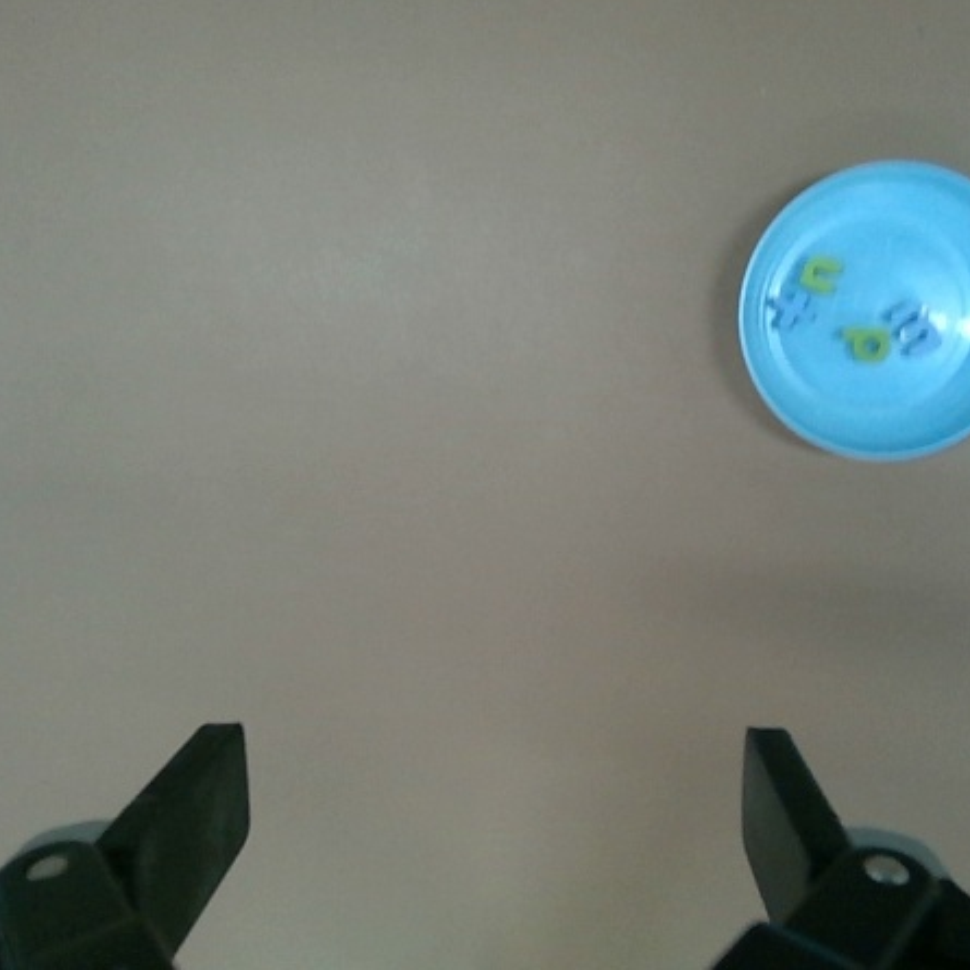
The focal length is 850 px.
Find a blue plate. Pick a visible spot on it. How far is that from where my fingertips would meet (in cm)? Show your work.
Where the fingertips would meet: pixel (494, 775), depth ≈ 16.4 cm
Blue plate: pixel (892, 282), depth ≈ 58.9 cm
Forward = object depth − fingertip depth = 58.9 − 16.4 = 42.5 cm
Right of the fingertips ≈ 25.2 cm
Down from the fingertips ≈ -18.4 cm
Distance = √(forward² + right² + down²) = √(42.5² + 25.2² + (-18.4)²) = 52.7 cm
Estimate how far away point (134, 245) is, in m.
0.651
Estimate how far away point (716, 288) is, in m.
0.609
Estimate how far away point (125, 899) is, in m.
0.098
